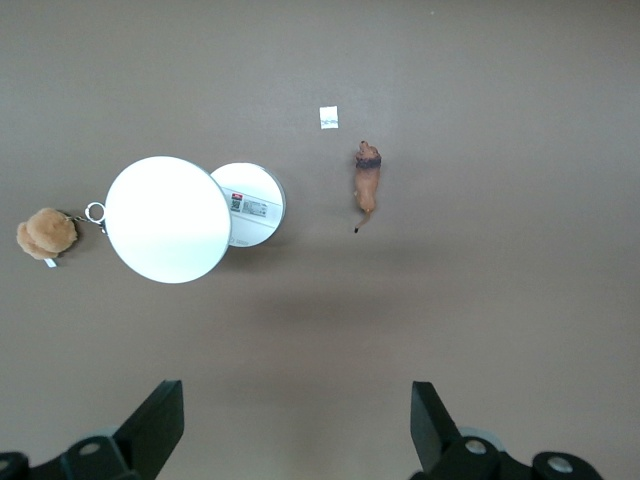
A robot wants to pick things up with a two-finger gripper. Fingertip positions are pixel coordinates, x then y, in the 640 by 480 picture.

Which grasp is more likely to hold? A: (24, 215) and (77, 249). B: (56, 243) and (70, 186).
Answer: A

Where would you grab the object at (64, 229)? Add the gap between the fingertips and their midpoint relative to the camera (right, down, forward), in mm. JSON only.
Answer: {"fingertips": [[42, 206], [61, 259]], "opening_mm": 83, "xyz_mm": [-404, -17, 573]}

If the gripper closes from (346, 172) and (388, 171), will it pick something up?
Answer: Yes

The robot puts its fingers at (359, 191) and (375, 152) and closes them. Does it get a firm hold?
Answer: No

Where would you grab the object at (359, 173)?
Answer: [[348, 178], [386, 178]]

